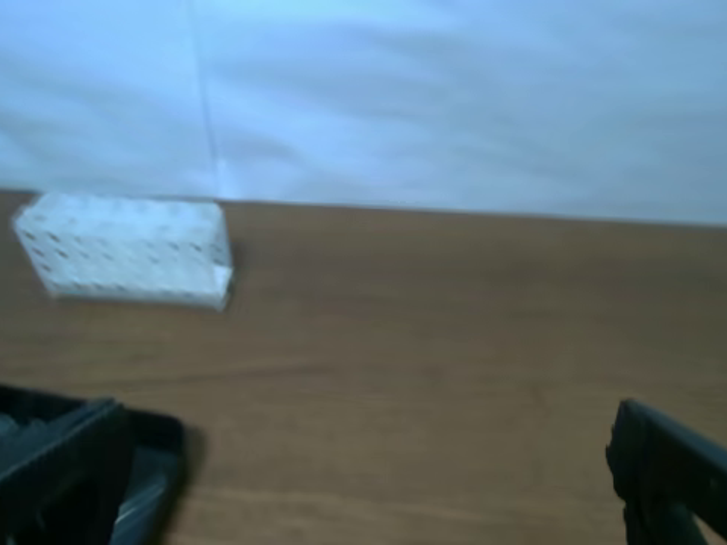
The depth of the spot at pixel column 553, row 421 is 42.0 cm.
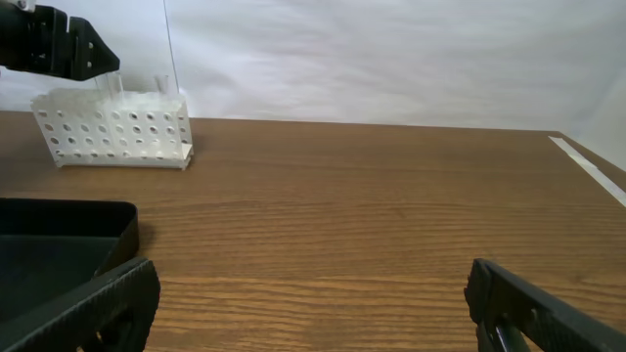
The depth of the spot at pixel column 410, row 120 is 64.7 cm.
